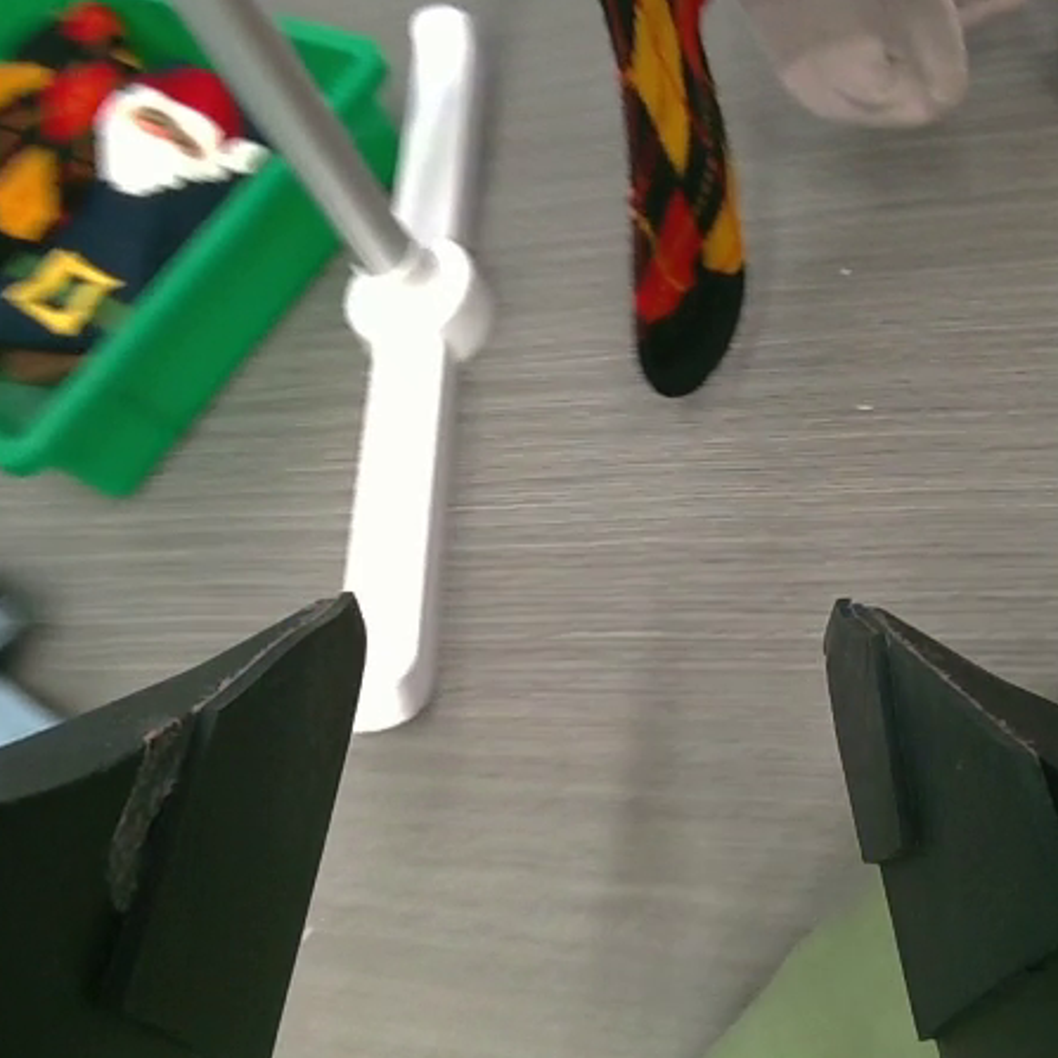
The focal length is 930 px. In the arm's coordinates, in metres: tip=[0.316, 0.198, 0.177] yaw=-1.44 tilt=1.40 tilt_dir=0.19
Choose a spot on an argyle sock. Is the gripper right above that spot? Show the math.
Argyle sock: pixel (668, 195)
Where the gripper would land: (755, 829)
Offset right in the picture ≈ 0.004 m
Offset up in the picture ≈ 0.152 m
Picture right, in the arm's axes = (cos(yaw), sin(yaw)) = (cos(-1.44), sin(-1.44)) = (0.130, -0.991)
Picture up, in the arm's axes = (-sin(yaw), cos(yaw)) = (0.991, 0.130)
Move = offset right × picture right + offset up × picture up = 0.004 × (0.130, -0.991) + 0.152 × (0.991, 0.130) = (0.151, 0.016) m
Target = tip + move = (0.316, 0.198) + (0.151, 0.016) = (0.467, 0.214) m
Length of the move = √(0.151² + 0.016²) = 0.152 m
Lined up (within 0.02 m)? 0.152 ≥ 0.02, so no
